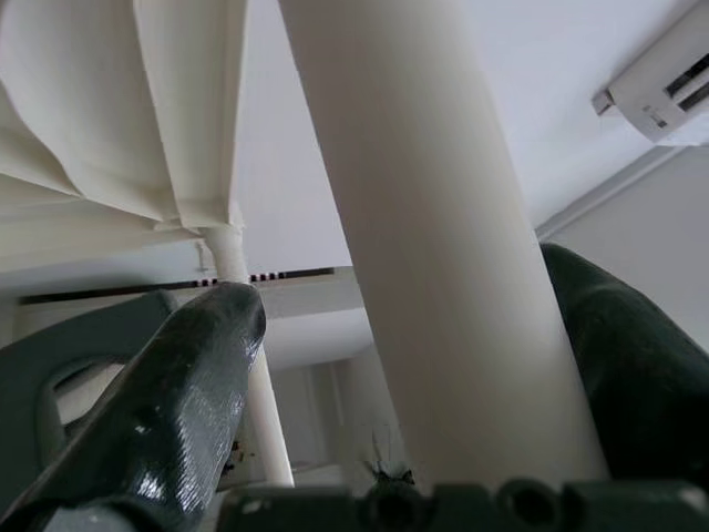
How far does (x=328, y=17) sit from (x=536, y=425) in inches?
2.73

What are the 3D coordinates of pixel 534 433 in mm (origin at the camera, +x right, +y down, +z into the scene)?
(26, 25, 64)

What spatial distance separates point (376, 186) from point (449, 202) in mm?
12

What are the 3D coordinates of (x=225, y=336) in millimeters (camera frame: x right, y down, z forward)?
(-22, 13, 78)

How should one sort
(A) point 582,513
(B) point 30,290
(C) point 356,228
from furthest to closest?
(B) point 30,290 > (C) point 356,228 > (A) point 582,513

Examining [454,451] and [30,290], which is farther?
[30,290]

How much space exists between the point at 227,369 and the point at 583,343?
0.06m

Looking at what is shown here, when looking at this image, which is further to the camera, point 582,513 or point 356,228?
point 356,228

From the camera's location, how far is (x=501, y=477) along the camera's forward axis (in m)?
0.06

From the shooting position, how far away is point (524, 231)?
0.07 metres

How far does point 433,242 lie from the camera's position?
0.07 meters

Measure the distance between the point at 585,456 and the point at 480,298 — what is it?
0.089 feet

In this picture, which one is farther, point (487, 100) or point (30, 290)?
point (30, 290)

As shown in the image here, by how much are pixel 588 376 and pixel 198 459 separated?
0.06m

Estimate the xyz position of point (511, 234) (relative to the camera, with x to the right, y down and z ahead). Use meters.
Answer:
(0.024, -0.004, 0.069)

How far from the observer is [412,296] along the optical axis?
0.225ft

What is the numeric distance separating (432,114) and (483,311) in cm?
3.1

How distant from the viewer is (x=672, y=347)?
0.201 feet

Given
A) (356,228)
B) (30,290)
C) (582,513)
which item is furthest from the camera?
(30,290)

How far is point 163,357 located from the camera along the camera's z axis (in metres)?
0.07

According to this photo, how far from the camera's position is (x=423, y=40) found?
0.07 m

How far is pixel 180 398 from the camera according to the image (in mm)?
61

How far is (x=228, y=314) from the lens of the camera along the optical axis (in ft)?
0.28
